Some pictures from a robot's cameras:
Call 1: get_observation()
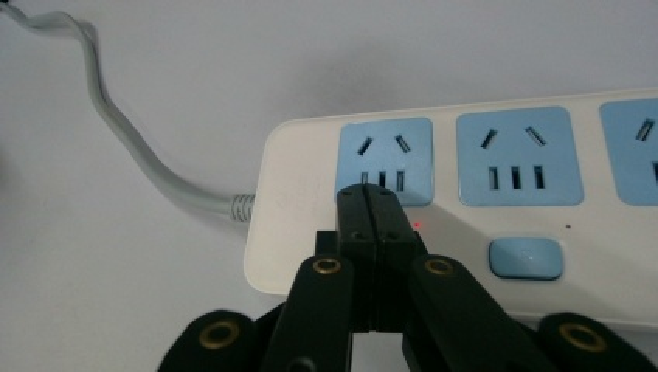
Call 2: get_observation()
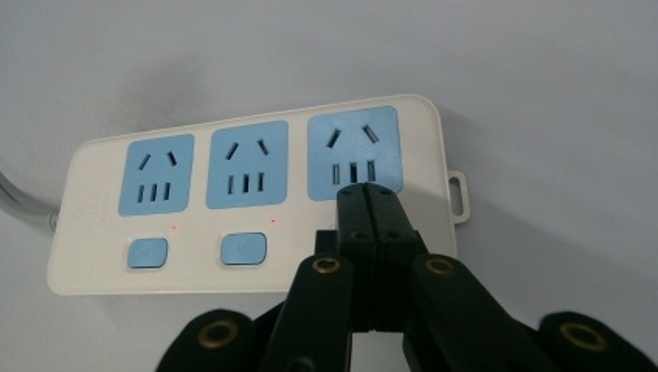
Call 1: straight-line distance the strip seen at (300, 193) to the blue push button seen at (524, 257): 0.075 m
